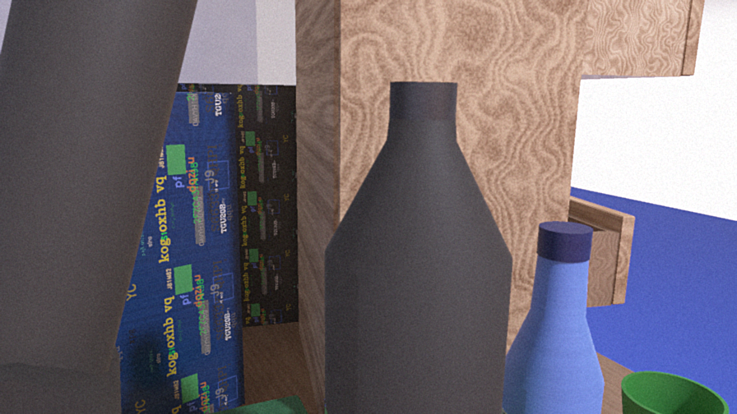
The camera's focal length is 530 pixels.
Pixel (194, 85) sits sixty-three centimetres from the camera.
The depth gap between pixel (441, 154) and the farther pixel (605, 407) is thirty-one centimetres.
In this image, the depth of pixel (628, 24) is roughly forty-four centimetres.
